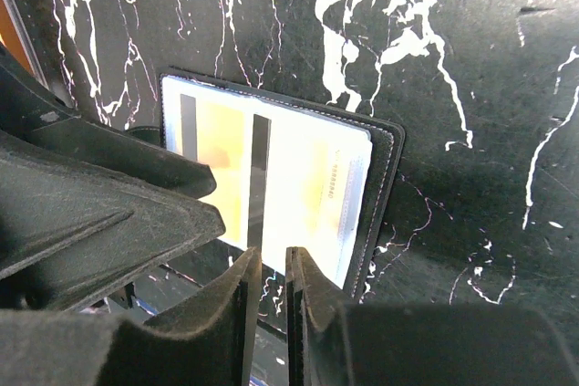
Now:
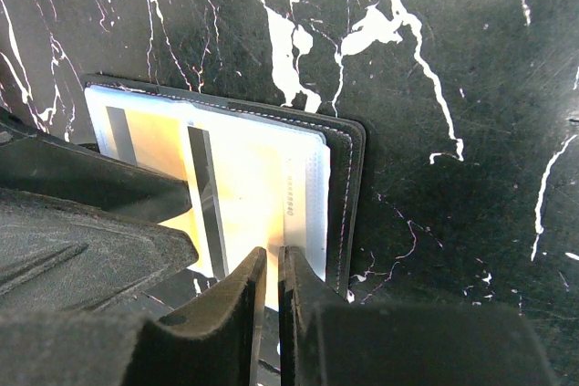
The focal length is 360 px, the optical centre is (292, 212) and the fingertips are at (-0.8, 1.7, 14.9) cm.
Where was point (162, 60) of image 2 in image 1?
[229, 63]
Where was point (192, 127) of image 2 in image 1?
[260, 116]
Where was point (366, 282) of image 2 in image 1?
[386, 253]
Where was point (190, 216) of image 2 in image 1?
[236, 194]
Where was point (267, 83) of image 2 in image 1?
[318, 84]
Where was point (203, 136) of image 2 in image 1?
[268, 124]
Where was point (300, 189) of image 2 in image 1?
[343, 176]
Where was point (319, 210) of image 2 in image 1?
[356, 194]
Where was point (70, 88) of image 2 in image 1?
[139, 84]
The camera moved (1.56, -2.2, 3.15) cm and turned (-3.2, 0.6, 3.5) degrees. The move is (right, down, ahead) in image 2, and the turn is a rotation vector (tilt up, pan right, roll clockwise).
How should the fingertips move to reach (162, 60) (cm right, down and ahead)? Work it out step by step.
Same point in image 1: (229, 63)
Lens distortion: small
Without the rotation = (229, 63) rotated by (3.2, -0.6, -3.5) degrees = (214, 43)
Parallax in x = 214 - 162 = 52 px
Pixels from centre = 214 - 292 = -78 px
Depth = (focal length · move right - pixels from centre · move ahead) / parallax = (360 · 1.56 - (-78) · 3.15) / 52 = (561.6 - (-245.7)) / 52 = 807.3 / 52 = 15.5 cm
Right of the camera = (x - centre x) · depth / focal length = (162 - 292) · 15.5 / 360 = -5.6 cm
Down from the camera = (y - centre y) · depth / focal length = (60 - 212) · 15.5 / 360 = -6.5 cm
Offset = (right, down, depth) - fingertips = (-5.6, -6.5, 15.5) - (-0.8, 1.7, 14.9) = (-4.8, -8.2, 0.6) cm
Between the fingers? no
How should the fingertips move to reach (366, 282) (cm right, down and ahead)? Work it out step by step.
Same point in image 1: (386, 253)
Lens distortion: small
Without the rotation = (386, 253) rotated by (3.2, -0.6, -3.5) degrees = (383, 227)
Parallax in y = 227 - 282 = -55 px
Pixels from centre = 227 - 212 = 15 px
Depth = (focal length · move down - pixels from centre · move ahead) / parallax = (360 · (-2.2) - 15 · 3.15) / (-55) = (-792 - 47.25) / (-55) = -839.25 / (-55) = 15.3 cm
Right of the camera = (x - centre x) · depth / focal length = (366 - 292) · 15.3 / 360 = 3.1 cm
Down from the camera = (y - centre y) · depth / focal length = (282 - 212) · 15.3 / 360 = 3.0 cm
Offset = (right, down, depth) - fingertips = (3.1, 3.0, 15.3) - (-0.8, 1.7, 14.9) = (3.9, 1.3, 0.4) cm
Between the fingers? maybe
